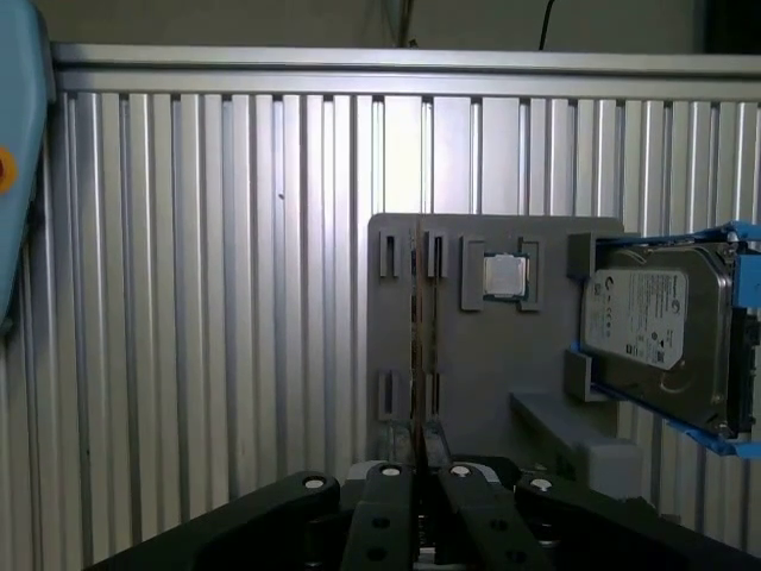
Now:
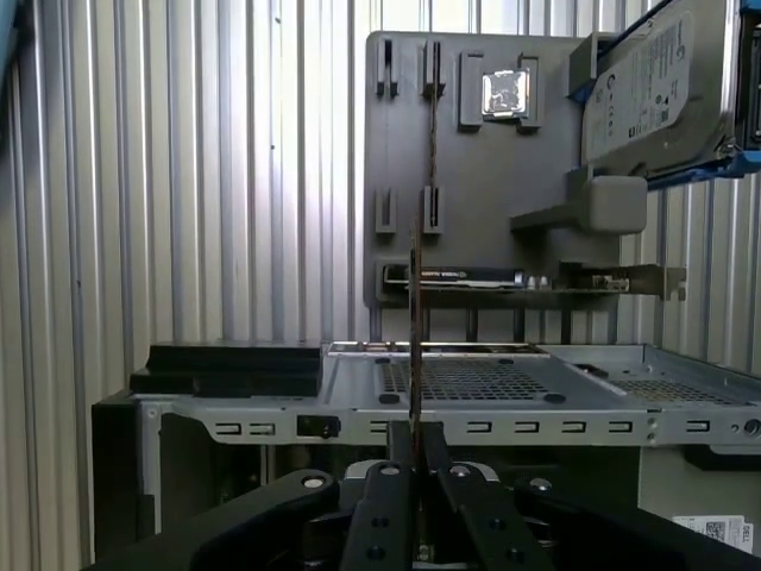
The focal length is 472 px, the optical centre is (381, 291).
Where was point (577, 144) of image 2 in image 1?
[576, 321]
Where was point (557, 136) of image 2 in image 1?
[556, 314]
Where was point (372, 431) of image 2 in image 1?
out of view
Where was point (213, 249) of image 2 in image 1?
[219, 424]
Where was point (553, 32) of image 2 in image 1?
[553, 210]
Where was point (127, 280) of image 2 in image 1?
[136, 454]
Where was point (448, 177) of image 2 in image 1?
[449, 356]
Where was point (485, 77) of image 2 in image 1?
[486, 259]
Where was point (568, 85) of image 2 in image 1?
[567, 265]
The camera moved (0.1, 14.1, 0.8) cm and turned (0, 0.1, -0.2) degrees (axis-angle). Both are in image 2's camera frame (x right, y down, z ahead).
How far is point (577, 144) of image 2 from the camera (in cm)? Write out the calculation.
Match in image 1: (576, 321)
Lens distortion: small
Corrected for the turn = (576, 321) rotated by (0, -0.1, 0.2) degrees = (575, 322)
Shift in y = 322 - 144 = 178 px
Pixels from centre = 322 - 291 = 31 px
Depth = (focal length * move down - pixels from centre * move ahead) / shift = (472 * 14.1 - 31 * 0.8) / 178 = (6655.2 - 24.8) / 178 = 6630.4 / 178 = 37.2 cm
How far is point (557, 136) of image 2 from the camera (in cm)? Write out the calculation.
Match in image 1: (556, 314)
Lens distortion: small
Corrected for the turn = (556, 314) rotated by (0, -0.1, 0.2) degrees = (555, 315)
Shift in y = 315 - 136 = 179 px
Pixels from centre = 315 - 291 = 24 px
Depth = (focal length * move down - pixels from centre * move ahead) / shift = (472 * 14.1 - 24 * 0.8) / 179 = (6655.2 - 19.2) / 179 = 6636 / 179 = 37.1 cm
